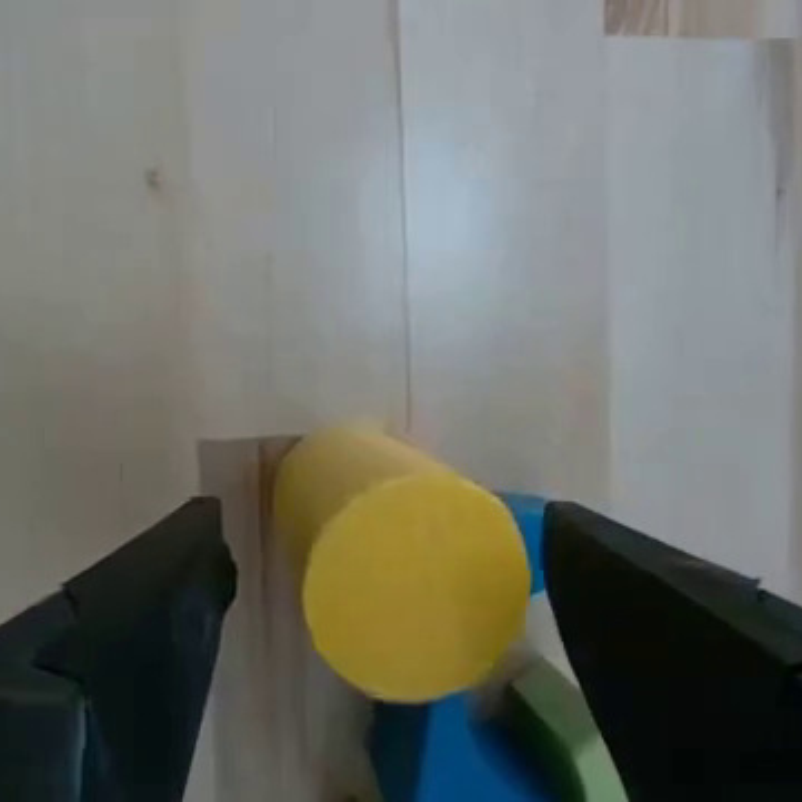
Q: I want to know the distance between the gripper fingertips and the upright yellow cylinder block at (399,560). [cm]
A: Looks like 2 centimetres.
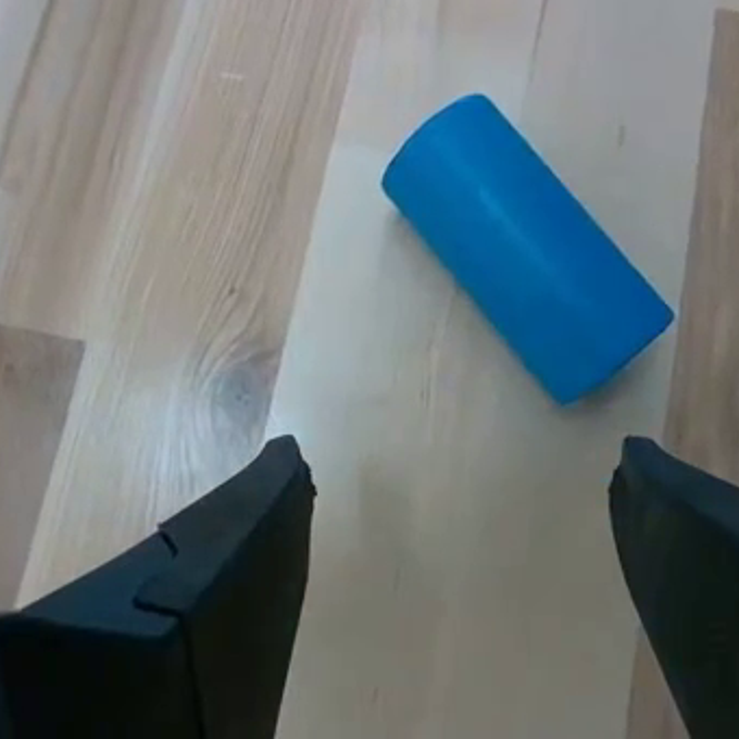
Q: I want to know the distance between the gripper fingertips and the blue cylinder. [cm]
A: Looks like 5 centimetres.
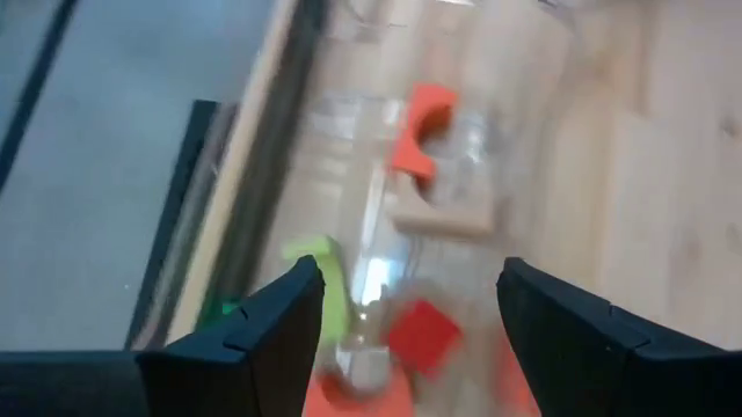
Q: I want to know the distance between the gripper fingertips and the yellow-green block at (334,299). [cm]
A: Looks like 13 centimetres.
